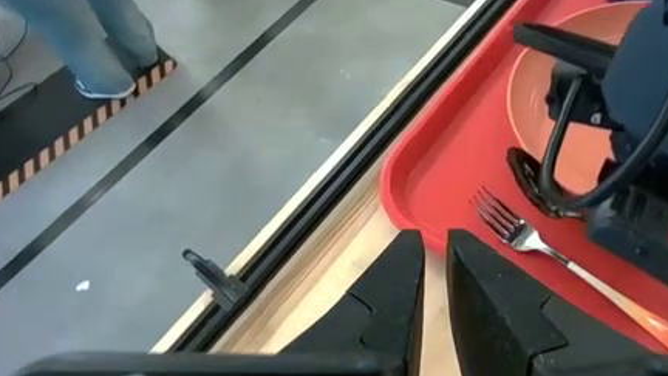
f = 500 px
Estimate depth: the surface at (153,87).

It's about 84.4 inches away.

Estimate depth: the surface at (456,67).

It's about 20.9 inches away.

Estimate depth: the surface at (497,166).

It's about 17.8 inches away.

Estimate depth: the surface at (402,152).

It's about 18.4 inches away.

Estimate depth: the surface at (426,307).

It's about 15.9 inches away.

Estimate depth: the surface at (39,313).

It's about 64.7 inches away.

